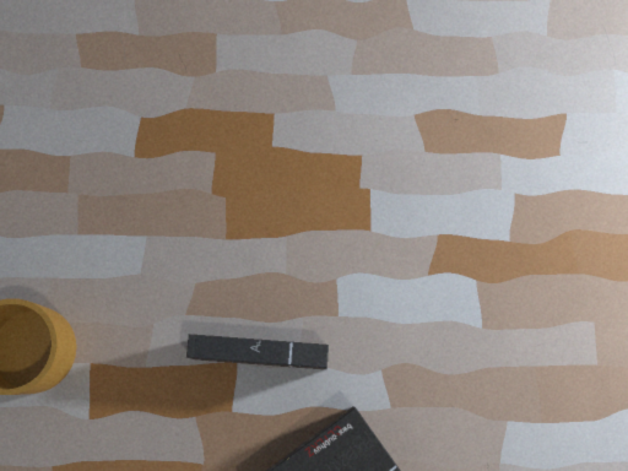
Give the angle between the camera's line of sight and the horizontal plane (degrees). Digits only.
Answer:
79
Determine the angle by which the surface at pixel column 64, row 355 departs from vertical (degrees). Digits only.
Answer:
1
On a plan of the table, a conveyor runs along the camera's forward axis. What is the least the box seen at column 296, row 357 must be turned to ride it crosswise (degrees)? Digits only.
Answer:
4
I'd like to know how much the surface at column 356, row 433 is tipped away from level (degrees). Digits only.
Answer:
0
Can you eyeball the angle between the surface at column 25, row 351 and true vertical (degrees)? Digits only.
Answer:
90
